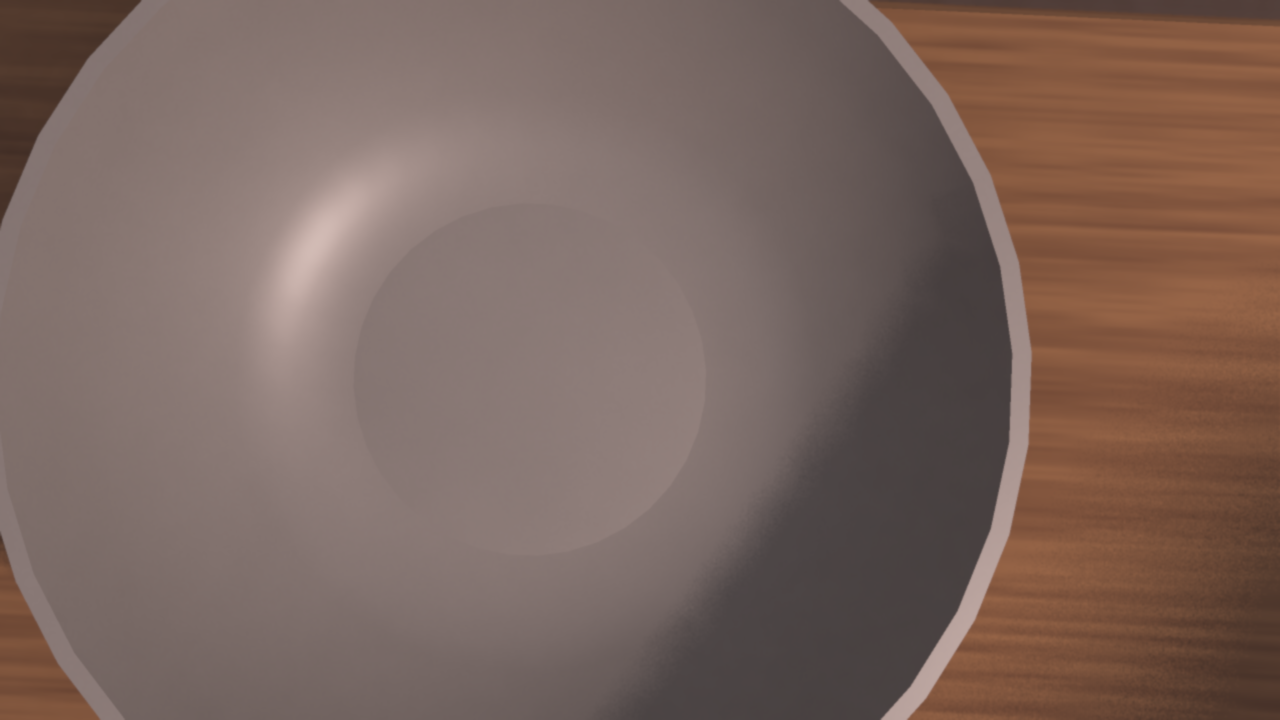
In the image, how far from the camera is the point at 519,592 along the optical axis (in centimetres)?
24.6

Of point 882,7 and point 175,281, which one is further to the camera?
point 882,7

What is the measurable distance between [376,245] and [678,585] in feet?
0.28

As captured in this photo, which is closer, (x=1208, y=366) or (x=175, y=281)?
(x=175, y=281)

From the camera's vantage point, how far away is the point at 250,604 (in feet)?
0.75

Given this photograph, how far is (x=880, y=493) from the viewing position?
0.743 feet

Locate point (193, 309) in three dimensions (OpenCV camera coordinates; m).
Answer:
(-0.081, -0.009, 0.233)

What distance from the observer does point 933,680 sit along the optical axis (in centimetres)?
20.1

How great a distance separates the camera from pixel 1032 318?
253mm

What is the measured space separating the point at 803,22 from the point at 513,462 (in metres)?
0.10

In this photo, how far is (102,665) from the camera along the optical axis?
20.3cm

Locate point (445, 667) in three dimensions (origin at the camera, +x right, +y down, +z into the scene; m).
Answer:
(-0.036, 0.057, 0.237)

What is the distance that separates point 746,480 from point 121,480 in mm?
112

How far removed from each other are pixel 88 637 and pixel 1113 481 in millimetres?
188

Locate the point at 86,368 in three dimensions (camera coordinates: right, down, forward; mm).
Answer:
(-93, 1, 217)

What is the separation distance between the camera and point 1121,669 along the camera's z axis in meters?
0.25

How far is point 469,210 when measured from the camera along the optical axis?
24.9cm

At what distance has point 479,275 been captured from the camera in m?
0.25

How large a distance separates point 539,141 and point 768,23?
0.173 ft

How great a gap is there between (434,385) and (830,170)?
8.5 cm
